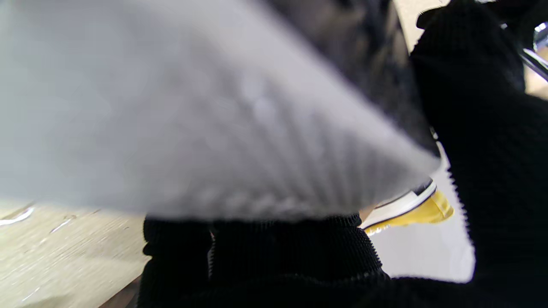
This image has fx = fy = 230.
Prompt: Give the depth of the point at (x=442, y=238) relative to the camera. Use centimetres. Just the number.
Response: 51.3

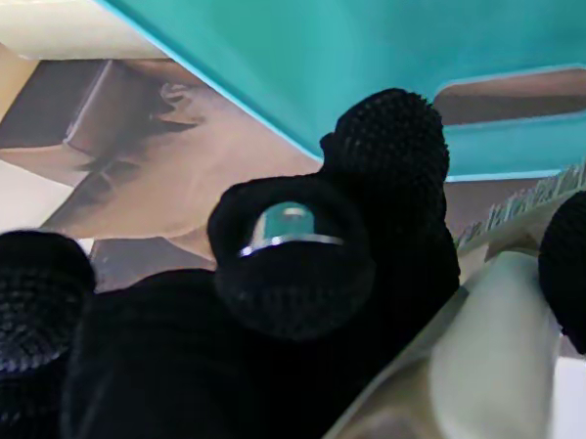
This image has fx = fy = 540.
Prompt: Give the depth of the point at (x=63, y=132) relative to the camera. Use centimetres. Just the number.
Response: 44.7

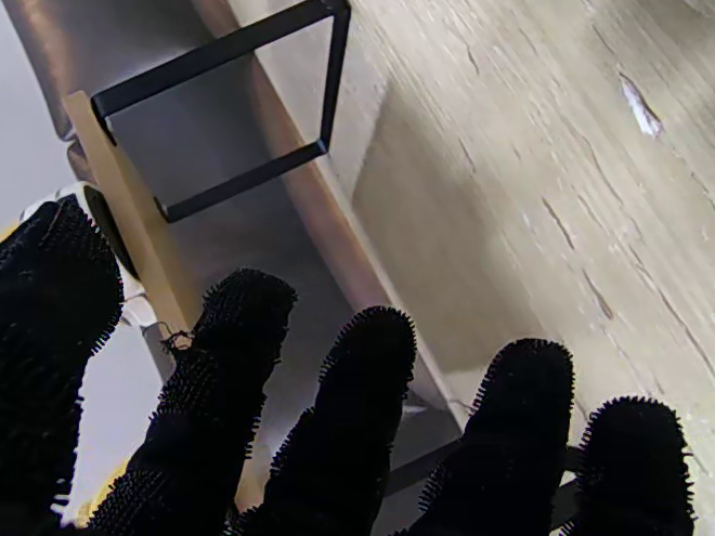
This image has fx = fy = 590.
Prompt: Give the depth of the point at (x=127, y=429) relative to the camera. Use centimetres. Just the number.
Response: 51.1

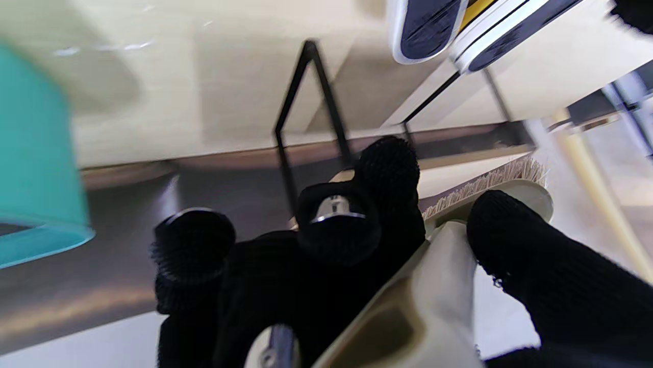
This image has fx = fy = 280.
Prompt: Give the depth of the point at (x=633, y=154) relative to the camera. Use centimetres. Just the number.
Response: 79.4

